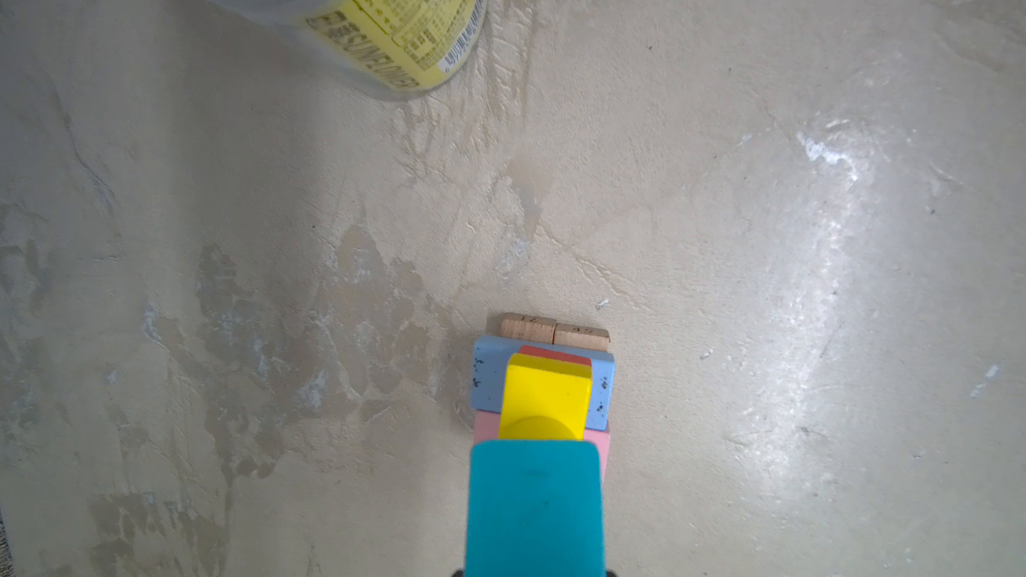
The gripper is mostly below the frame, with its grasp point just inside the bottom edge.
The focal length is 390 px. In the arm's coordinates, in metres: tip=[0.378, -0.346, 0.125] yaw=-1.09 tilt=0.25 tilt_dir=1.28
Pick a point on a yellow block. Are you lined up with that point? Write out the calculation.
Yellow block: pixel (546, 394)
Spot straight below the gripper: (531, 561)
Error right in the image ≈ -0.003 m
Error up in the image ≈ 0.018 m
Image right, in the arm's axes = (cos(yaw), sin(yaw)) = (cos(-1.09), sin(-1.09)) = (0.462, -0.887)
Image up, in the arm's axes = (-sin(yaw), cos(yaw)) = (0.887, 0.462)
Move = error right · image right + error up · image up = -0.003 · (0.462, -0.887) + 0.018 · (0.887, 0.462) = (0.015, 0.011) m
Goal = tip + move = (0.378, -0.346) + (0.015, 0.011) = (0.393, -0.335) m
Length of the move = √(0.015² + 0.011²) = 0.019 m
Lined up (within 0.02 m)? 0.019 < 0.02, so yes
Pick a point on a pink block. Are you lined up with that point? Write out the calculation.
Pink block: pixel (484, 418)
Spot straight below the gripper: (531, 561)
Error right in the image ≈ -0.035 m
Error up in the image ≈ -0.008 m (measured parallel to the ground, though from here the point appears above the landing spot)
Image right, in the arm's axes = (cos(yaw), sin(yaw)) = (cos(-1.09), sin(-1.09)) = (0.462, -0.887)
Image up, in the arm's axes = (-sin(yaw), cos(yaw)) = (0.887, 0.462)
Move = error right · image right + error up · image up = -0.035 · (0.462, -0.887) + (-0.008) · (0.887, 0.462) = (-0.023, 0.027) m
Goal = tip + move = (0.378, -0.346) + (-0.023, 0.027) = (0.355, -0.319) m
Length of the move = √((-0.023)² + 0.027²) = 0.035 m
Lined up (within 0.02 m)? 0.035 ≥ 0.02, so no
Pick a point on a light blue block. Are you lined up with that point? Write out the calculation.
Light blue block: pixel (535, 566)
Spot straight below the gripper: (531, 561)
Error right in the image ≈ 0.003 m
Error up in the image ≈ 0.010 m
Image right, in the arm's axes = (cos(yaw), sin(yaw)) = (cos(-1.09), sin(-1.09)) = (0.462, -0.887)
Image up, in the arm's axes = (-sin(yaw), cos(yaw)) = (0.887, 0.462)
Move = error right · image right + error up · image up = 0.003 · (0.462, -0.887) + 0.010 · (0.887, 0.462) = (0.010, 0.002) m
Goal = tip + move = (0.378, -0.346) + (0.010, 0.002) = (0.388, -0.344) m
Length of the move = √(0.010² + 0.002²) = 0.010 m
Lined up (within 0.02 m)? 0.010 < 0.02, so yes
